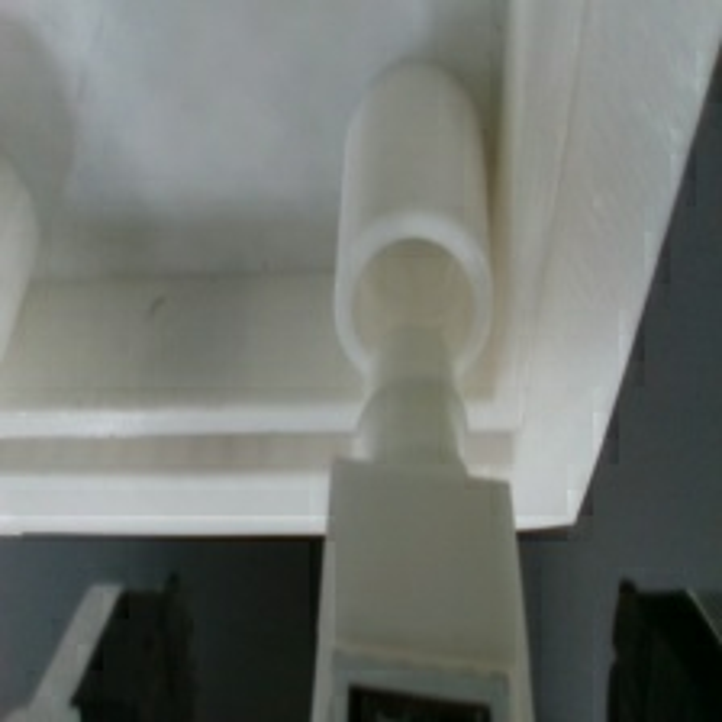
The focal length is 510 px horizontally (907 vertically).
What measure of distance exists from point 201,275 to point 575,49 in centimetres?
10.1

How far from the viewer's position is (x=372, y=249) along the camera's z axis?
97 millimetres

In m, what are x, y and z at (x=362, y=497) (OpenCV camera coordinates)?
(-0.001, 0.012, 0.073)

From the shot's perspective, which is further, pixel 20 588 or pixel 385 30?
pixel 20 588

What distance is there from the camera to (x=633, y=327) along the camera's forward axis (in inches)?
4.10

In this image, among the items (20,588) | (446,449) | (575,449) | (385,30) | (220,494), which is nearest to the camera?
(446,449)

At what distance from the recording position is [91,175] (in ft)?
0.414

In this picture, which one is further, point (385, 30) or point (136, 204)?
point (136, 204)

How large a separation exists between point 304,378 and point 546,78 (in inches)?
2.73

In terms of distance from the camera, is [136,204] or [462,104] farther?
[136,204]

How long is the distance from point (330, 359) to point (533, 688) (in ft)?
0.741

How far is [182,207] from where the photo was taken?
13.0 cm

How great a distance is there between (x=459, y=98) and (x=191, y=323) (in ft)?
0.250

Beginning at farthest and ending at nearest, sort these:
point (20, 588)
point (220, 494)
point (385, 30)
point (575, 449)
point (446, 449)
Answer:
point (20, 588)
point (220, 494)
point (575, 449)
point (385, 30)
point (446, 449)

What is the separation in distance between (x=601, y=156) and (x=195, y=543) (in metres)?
0.196

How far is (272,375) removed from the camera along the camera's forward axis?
0.418 ft

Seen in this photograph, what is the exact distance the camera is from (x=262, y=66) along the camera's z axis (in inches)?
4.34

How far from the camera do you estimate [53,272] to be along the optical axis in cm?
14.2

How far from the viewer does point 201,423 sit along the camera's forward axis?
128 mm

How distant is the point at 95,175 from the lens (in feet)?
0.414

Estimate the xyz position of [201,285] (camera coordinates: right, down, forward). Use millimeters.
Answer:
(-45, -11, 140)

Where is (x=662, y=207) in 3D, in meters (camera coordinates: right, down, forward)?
(0.052, -0.015, 0.090)
